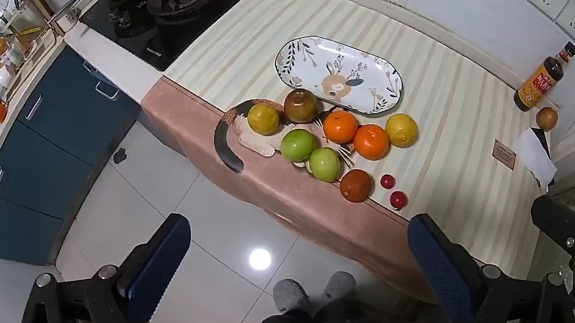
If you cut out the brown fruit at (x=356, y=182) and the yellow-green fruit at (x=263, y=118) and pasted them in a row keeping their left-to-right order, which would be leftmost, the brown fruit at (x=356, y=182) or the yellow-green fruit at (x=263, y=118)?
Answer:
the yellow-green fruit
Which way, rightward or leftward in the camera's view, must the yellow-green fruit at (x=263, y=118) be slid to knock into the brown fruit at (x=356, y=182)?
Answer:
rightward
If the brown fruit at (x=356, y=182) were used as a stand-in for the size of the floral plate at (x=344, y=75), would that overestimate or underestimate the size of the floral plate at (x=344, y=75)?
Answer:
underestimate
